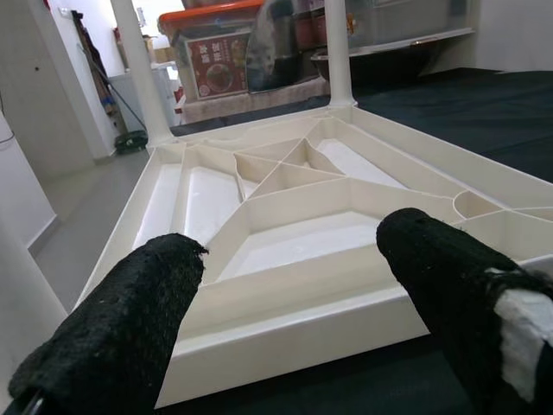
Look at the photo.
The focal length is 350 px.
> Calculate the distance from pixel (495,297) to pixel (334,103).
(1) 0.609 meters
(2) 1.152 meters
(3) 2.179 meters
1
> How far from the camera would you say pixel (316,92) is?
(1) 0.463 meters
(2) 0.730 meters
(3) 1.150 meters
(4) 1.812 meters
3
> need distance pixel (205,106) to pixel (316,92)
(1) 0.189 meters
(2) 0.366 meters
2
